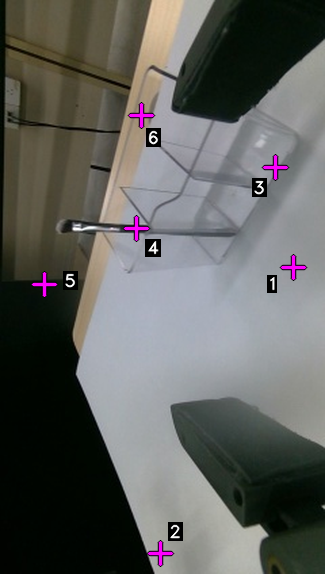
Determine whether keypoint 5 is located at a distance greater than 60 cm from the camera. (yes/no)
yes
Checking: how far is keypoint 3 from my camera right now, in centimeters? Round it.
22
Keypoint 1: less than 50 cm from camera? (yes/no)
yes
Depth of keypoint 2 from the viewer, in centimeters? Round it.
44
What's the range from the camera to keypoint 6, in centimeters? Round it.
20
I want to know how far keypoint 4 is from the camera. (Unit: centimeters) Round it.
25
